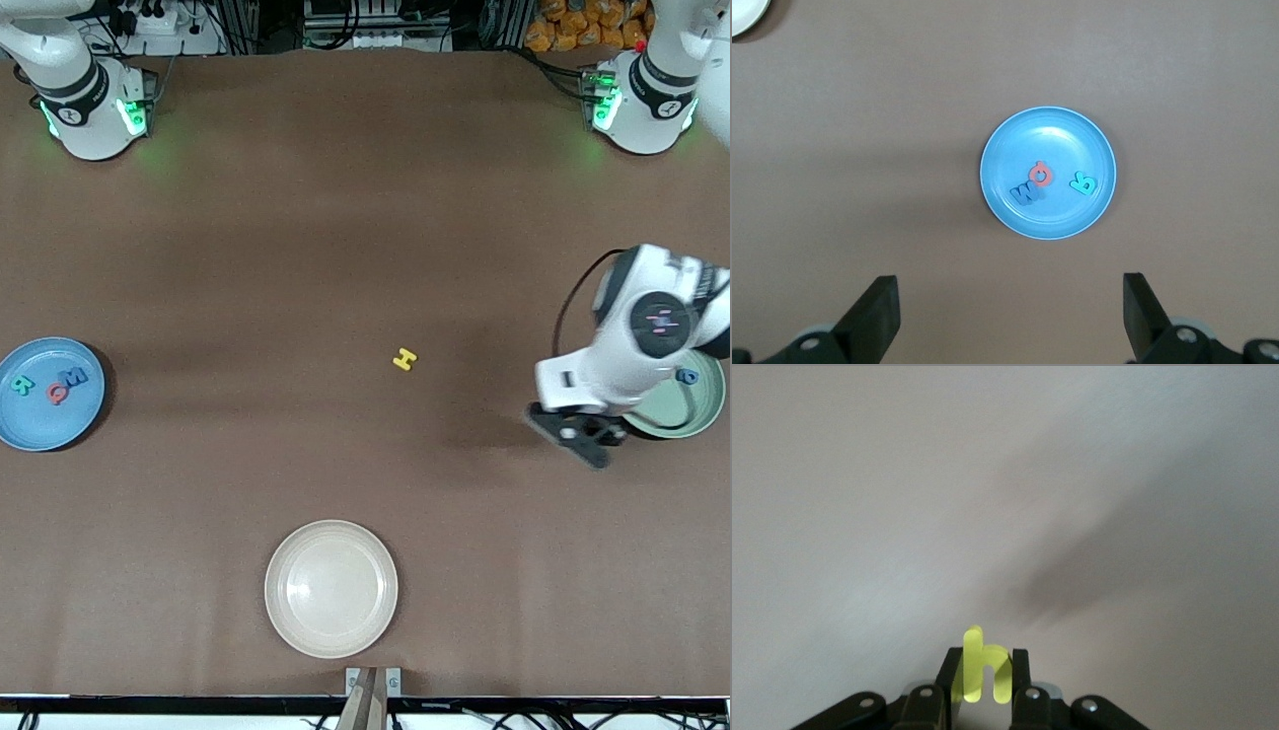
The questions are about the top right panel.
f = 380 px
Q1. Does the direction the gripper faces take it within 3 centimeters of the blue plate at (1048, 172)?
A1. No.

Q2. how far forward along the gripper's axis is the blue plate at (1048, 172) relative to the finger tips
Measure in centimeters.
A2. 40.4 centimeters.

